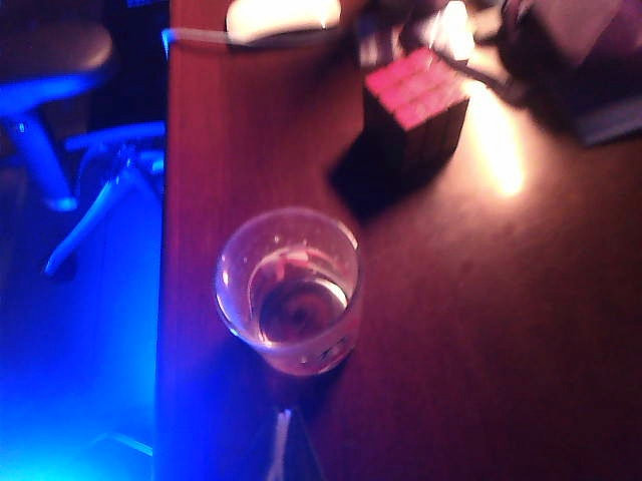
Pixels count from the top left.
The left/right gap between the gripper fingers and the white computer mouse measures 3 inches left.
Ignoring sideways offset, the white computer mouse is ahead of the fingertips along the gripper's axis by 17 inches.
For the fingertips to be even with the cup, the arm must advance 7 inches.
